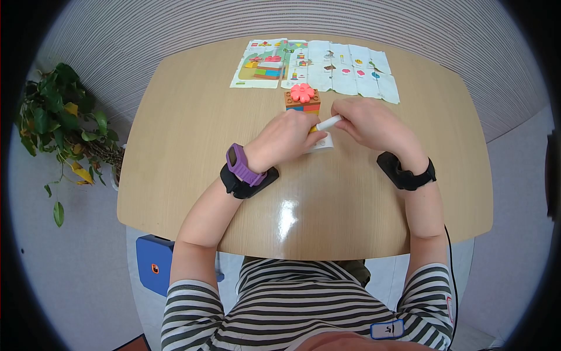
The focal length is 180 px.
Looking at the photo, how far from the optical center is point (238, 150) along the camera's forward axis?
0.23 metres

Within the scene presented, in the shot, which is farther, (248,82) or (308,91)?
(248,82)

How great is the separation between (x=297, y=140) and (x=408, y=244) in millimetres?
308

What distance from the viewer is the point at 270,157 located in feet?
0.76

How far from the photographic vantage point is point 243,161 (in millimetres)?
220

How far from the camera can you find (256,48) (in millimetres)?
410

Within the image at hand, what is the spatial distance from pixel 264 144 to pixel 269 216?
0.15 meters

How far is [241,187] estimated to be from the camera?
24.3 centimetres

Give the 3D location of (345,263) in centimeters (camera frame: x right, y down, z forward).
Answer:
(14.8, 20.8, 38.0)

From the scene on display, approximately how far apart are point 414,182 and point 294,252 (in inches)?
9.18

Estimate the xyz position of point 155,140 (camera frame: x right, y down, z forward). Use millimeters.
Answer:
(-332, -94, 373)

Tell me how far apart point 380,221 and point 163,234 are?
1.546 feet

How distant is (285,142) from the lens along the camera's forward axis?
0.23 meters

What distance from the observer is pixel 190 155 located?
35.9 centimetres

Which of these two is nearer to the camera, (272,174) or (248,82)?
(272,174)

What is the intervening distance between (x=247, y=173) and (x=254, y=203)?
123mm

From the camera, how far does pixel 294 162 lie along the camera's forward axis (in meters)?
0.34

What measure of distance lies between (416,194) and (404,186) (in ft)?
0.08

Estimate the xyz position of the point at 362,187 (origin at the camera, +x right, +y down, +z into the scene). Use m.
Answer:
(0.149, 0.021, 0.320)

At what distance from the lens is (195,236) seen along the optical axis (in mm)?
249
